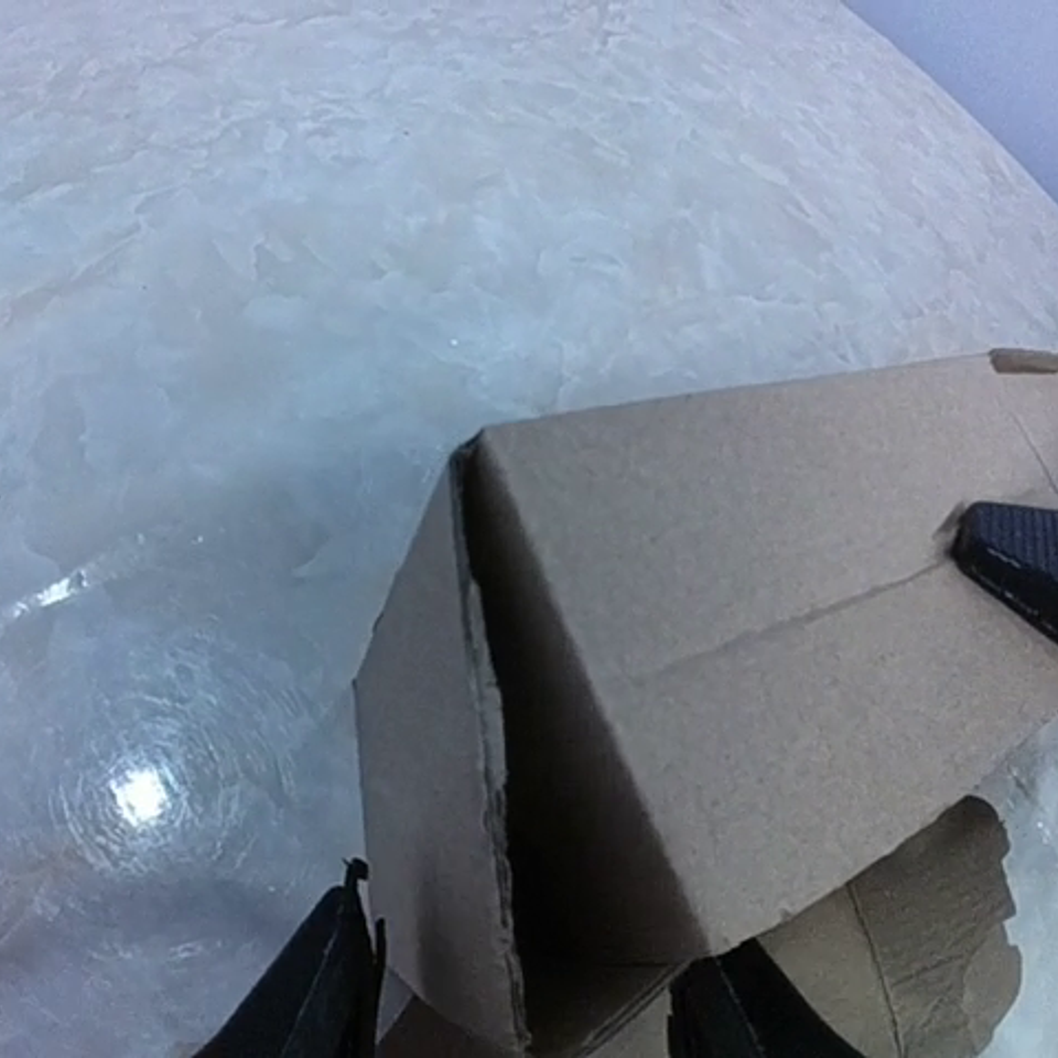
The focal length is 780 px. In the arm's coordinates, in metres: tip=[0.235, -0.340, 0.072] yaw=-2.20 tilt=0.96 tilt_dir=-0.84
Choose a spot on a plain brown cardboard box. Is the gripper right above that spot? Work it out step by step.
Plain brown cardboard box: at (741, 671)
Spot straight below the gripper: (516, 915)
Gap right in the image ≈ 0.012 m
Gap up in the image ≈ 0.022 m
Image right, in the arm's axes = (cos(yaw), sin(yaw)) = (cos(-2.20), sin(-2.20)) = (-0.589, -0.808)
Image up, in the arm's axes = (-sin(yaw), cos(yaw)) = (0.808, -0.589)
Move = gap right × image right + gap up × image up = 0.012 × (-0.589, -0.808) + 0.022 × (0.808, -0.589) = (0.011, -0.023) m
Target = tip + move = (0.235, -0.340) + (0.011, -0.023) = (0.246, -0.363) m
Distance to move = √(0.011² + (-0.023)²) = 0.025 m
Lined up (within 0.02 m)? 0.025 ≥ 0.02, so no
